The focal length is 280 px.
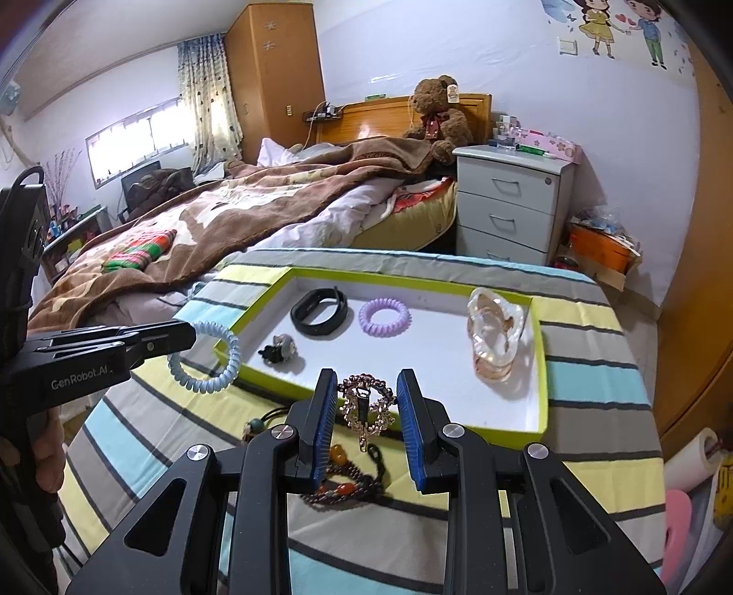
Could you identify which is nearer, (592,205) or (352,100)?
(592,205)

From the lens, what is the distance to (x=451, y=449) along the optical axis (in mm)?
72

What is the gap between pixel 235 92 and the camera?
1.823m

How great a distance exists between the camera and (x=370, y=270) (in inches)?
14.72

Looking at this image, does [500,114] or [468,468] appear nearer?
[468,468]

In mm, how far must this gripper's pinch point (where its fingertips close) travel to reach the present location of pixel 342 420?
92

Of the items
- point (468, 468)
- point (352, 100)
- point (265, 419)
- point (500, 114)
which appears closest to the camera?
point (468, 468)

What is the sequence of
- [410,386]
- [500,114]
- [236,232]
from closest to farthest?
[410,386] → [236,232] → [500,114]

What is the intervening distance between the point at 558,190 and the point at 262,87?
2060 millimetres

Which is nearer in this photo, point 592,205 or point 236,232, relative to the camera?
point 236,232

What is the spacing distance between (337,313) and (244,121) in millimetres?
2589

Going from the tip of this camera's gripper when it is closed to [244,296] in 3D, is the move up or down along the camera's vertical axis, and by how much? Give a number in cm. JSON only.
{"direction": "up", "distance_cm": 5.2}

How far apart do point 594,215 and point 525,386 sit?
117.0 cm

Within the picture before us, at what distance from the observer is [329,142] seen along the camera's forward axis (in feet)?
6.320

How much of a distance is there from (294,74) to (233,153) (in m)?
1.003

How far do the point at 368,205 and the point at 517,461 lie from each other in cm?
84.4

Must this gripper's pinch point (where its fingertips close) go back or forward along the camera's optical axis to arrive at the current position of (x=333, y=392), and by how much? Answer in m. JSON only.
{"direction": "back", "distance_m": 0.024}

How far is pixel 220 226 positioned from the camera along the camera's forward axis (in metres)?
0.732

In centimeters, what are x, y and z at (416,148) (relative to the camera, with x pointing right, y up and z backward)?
(22.3, 67.9, -105.7)

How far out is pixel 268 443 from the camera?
0.071 metres

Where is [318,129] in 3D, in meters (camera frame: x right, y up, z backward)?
(-0.371, 1.439, -1.933)

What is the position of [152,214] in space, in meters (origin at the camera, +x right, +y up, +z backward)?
(-1.370, 0.602, -1.374)

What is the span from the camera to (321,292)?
0.316 metres

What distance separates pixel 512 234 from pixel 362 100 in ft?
5.001

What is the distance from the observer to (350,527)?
13.9cm

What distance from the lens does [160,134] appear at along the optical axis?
173.5cm

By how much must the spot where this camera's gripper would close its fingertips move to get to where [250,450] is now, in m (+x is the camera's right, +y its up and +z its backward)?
(-0.033, -0.004, 0.061)
